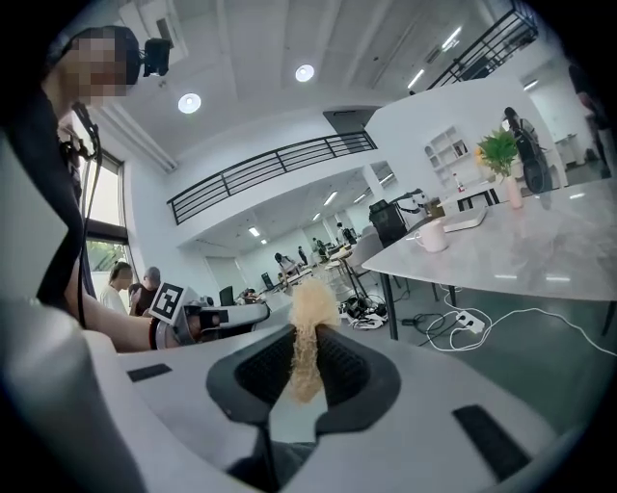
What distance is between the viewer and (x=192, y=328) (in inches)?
6.19

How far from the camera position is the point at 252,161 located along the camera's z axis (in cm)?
320.7

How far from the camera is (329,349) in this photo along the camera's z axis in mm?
84

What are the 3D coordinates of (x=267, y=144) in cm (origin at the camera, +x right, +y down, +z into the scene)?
(-108.8, -283.7, 329.1)

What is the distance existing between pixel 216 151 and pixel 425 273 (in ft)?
15.52

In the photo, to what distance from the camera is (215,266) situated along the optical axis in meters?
4.16

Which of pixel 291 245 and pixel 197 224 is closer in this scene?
pixel 197 224

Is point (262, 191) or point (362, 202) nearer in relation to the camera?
point (262, 191)

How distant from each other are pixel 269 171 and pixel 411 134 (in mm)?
3586

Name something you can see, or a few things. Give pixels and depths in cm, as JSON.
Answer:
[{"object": "cup", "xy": [430, 235], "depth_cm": 39.5}]

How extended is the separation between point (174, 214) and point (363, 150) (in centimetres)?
539.1

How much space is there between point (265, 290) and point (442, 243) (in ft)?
20.95

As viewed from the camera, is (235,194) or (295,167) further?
(295,167)

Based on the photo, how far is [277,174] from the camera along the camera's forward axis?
332.3 cm

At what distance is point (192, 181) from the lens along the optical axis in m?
2.92

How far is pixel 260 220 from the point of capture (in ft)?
14.70

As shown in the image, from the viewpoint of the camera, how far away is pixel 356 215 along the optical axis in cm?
572.2

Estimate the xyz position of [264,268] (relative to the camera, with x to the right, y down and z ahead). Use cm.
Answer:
(-190.1, 72.1, 614.6)
